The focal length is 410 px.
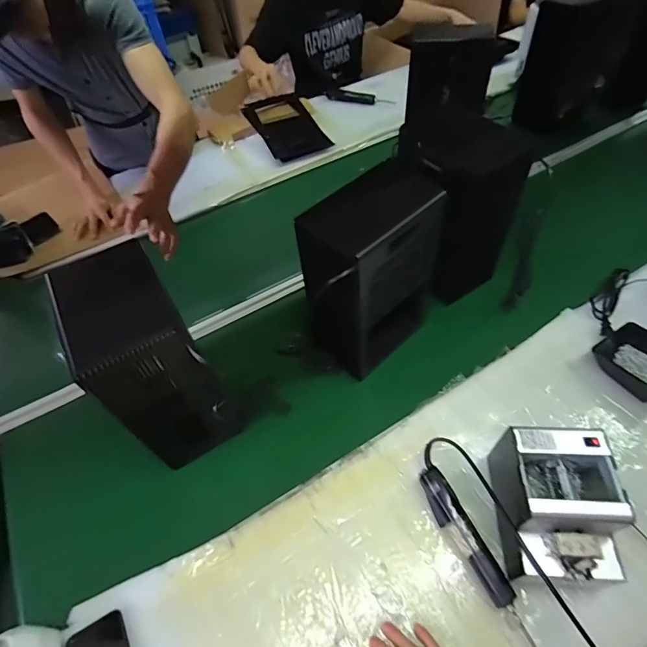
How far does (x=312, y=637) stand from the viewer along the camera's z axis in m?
0.571

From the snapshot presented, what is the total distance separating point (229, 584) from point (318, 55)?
6.415ft

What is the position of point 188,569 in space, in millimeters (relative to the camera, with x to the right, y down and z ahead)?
(-207, 378, 627)

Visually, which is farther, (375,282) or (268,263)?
(268,263)

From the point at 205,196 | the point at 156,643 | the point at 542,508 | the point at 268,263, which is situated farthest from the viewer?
the point at 205,196

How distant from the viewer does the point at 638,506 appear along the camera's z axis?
636 millimetres

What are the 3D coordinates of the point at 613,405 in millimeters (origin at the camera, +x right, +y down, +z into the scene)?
(527, 149, 740)

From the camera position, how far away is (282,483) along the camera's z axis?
86.4cm

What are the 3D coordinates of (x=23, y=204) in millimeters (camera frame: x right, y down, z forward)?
(-888, -352, 1204)

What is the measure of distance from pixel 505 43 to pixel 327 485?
2.123 metres

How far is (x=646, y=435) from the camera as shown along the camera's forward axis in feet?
2.323

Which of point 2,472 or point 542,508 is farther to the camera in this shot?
point 2,472

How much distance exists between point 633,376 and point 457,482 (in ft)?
1.224

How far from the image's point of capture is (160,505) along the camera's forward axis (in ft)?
2.377

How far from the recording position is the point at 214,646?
1.880 ft

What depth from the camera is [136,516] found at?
703 millimetres

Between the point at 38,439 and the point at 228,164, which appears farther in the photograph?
the point at 228,164

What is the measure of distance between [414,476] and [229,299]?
600 millimetres

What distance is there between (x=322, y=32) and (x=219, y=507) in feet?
6.055

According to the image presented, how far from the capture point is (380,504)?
0.667 m

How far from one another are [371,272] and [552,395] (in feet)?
1.450

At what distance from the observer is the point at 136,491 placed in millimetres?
721

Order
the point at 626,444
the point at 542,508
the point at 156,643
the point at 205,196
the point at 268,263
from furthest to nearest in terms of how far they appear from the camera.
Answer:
the point at 205,196, the point at 268,263, the point at 626,444, the point at 156,643, the point at 542,508
